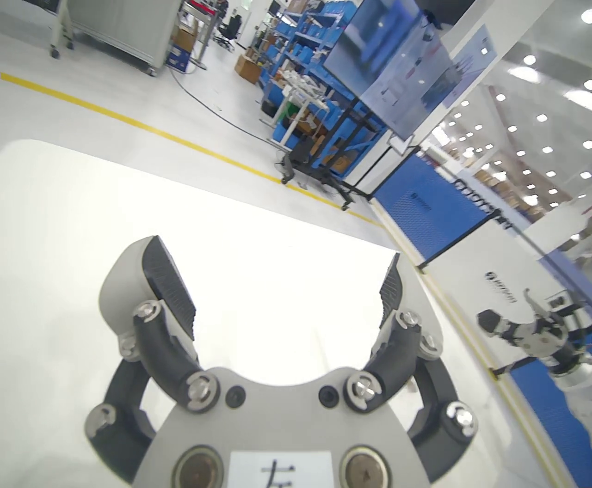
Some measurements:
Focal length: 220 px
Q: distance between the surface at (473, 106) and the surface at (226, 309) (cm)?

about 552 centimetres

closer one? the surface at (173, 237) / the surface at (225, 119)

the surface at (173, 237)

What depth would a depth sensor at the camera report for the surface at (473, 106) (cm)?

about 374 centimetres

Camera distance of the surface at (424, 177) (cm)?

about 331 centimetres

How far from the surface at (424, 177) is the surface at (445, 80) (cm)?

about 136 centimetres

Give the 3D distance separating the surface at (394, 181) and the surface at (225, 119). (Unit: cm)

about 280 centimetres

Estimate depth: the surface at (445, 80). (Unit: cm)

about 224 centimetres

